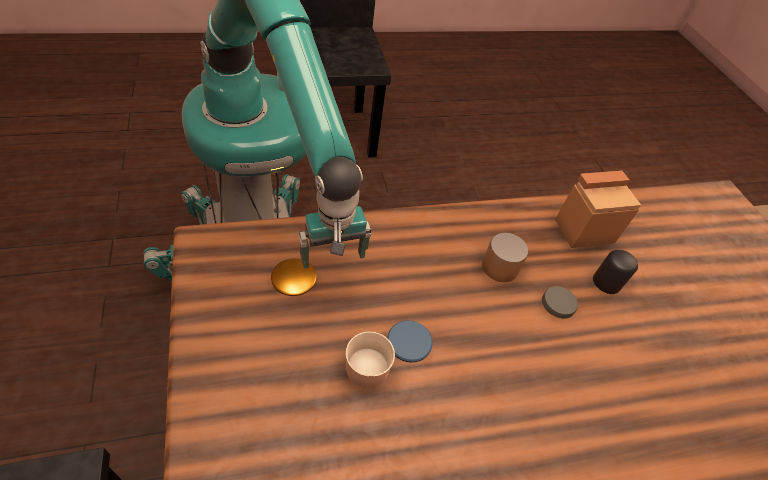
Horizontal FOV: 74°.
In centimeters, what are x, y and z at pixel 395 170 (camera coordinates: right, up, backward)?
(5.8, 34.8, -256.3)

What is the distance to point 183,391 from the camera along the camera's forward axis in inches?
37.57

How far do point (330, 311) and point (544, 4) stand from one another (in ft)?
10.64

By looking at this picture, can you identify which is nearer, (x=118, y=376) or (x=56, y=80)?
(x=118, y=376)

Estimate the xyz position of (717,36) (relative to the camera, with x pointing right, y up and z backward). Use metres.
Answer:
(2.355, 1.437, -3.613)

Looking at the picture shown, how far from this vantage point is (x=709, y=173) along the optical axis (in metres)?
2.84

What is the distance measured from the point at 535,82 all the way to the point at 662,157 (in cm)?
88.3

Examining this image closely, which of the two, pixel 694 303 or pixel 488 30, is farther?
pixel 488 30

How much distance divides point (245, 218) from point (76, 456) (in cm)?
79.8

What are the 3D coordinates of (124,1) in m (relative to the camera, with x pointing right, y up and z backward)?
(-1.484, 1.364, -2.926)

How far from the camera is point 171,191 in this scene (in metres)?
2.30

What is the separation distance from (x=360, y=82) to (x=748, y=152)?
238.9 cm

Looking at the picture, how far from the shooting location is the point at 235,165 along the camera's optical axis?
1360mm

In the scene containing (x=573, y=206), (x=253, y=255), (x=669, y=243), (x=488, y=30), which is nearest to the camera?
(x=253, y=255)

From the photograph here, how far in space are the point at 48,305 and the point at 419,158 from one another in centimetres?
173.9

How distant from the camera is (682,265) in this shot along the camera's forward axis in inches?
51.36

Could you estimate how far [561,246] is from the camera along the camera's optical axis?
129.8 cm

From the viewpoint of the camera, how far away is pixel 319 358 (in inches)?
40.46

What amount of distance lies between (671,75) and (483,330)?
3231mm

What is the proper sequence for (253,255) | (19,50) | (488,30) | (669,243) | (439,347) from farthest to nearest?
(488,30) > (19,50) > (669,243) > (253,255) > (439,347)

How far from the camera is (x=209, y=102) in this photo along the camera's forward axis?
1332mm

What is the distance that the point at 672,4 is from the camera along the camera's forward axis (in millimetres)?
3752

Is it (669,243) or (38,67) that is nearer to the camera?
(669,243)
